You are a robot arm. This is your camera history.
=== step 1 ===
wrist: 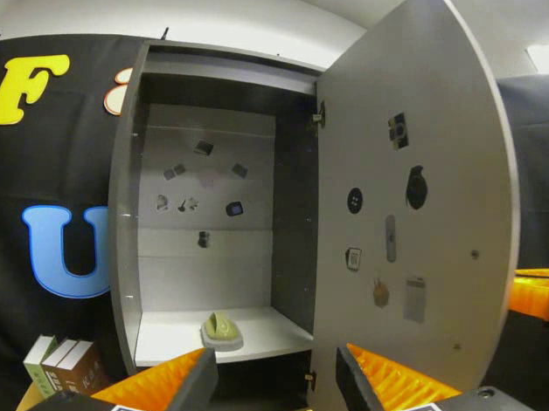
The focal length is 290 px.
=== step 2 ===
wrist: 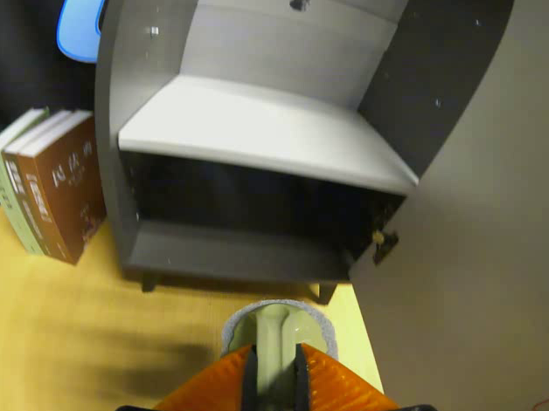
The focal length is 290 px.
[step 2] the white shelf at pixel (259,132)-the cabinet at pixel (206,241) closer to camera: white shelf
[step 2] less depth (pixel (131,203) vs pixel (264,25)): pixel (131,203)
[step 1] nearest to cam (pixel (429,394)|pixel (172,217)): pixel (429,394)
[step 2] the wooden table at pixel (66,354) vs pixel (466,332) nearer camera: pixel (466,332)
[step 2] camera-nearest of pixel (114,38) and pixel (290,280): pixel (114,38)
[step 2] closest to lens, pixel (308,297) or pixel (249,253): pixel (249,253)
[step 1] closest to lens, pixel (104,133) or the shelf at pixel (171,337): shelf at pixel (171,337)
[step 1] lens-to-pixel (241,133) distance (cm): 83.3
